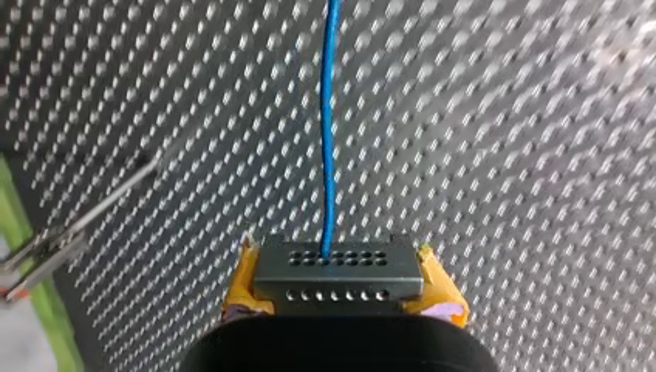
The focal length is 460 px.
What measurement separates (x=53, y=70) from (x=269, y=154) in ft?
0.596

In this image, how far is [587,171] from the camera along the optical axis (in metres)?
0.312

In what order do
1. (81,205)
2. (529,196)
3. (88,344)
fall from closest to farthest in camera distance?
1. (529,196)
2. (81,205)
3. (88,344)

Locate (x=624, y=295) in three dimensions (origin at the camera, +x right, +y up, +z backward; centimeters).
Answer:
(22.4, -7.3, -35.6)

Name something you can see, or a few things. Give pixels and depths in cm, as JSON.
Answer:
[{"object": "grey connector", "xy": [338, 272], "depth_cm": 11.7}]

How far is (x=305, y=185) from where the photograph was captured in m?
0.367

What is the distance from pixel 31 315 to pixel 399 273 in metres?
0.584

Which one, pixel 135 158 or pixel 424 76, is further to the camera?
pixel 135 158

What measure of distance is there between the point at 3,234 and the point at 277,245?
47.6 cm

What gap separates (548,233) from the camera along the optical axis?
1.120ft

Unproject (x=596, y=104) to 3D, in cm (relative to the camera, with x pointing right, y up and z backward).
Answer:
(16.5, 5.8, -28.9)

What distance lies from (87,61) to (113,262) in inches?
8.00

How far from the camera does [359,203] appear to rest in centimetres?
36.5

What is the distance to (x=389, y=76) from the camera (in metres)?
0.307

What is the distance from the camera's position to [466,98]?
304mm

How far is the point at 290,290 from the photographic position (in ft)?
0.381

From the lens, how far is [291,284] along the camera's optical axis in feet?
0.379

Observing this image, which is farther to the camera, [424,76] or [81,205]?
[81,205]
